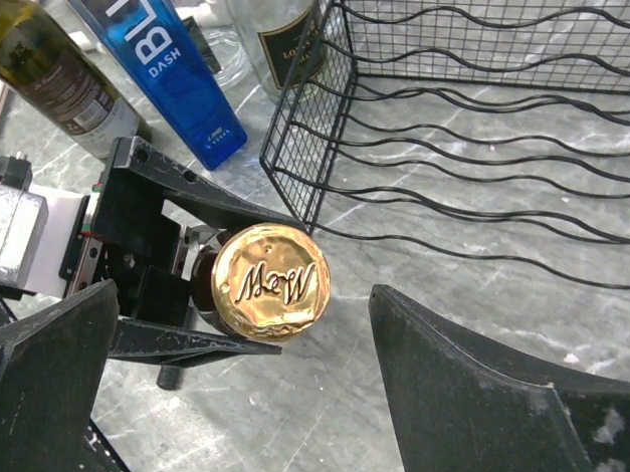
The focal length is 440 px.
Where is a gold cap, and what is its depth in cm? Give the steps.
Position in the image: (269, 271)
Endpoints: (211, 282), (329, 282)
Size in the image = 329 − 211 = 118 px
True size ≈ 2.8 cm
Depth = focal length × true size ÷ size in the image = 440 × 2.8 ÷ 118 = 10.4 cm
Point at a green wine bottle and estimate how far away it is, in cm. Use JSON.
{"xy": [26, 49], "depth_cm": 37.2}
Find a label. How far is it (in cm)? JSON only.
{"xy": [280, 40], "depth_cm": 40.1}
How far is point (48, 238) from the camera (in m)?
0.23
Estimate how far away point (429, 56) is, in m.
0.46
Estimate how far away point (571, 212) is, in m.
0.37
